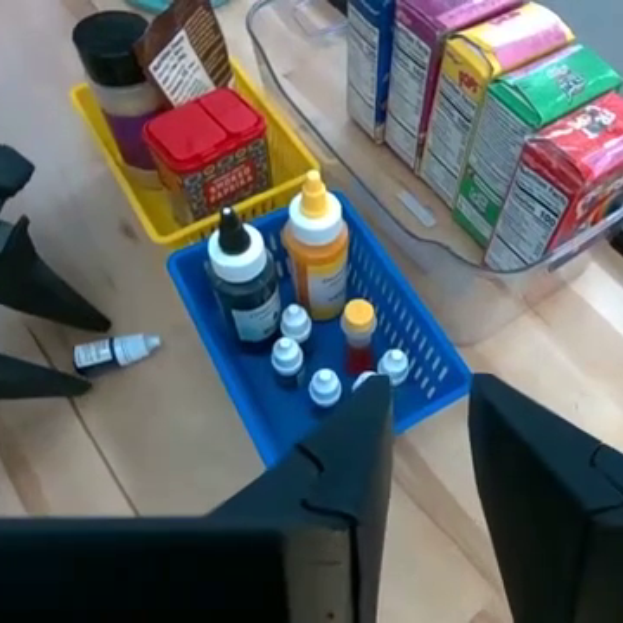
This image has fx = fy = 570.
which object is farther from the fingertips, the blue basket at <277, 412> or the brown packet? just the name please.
The brown packet

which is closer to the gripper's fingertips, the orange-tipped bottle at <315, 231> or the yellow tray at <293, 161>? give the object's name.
The orange-tipped bottle

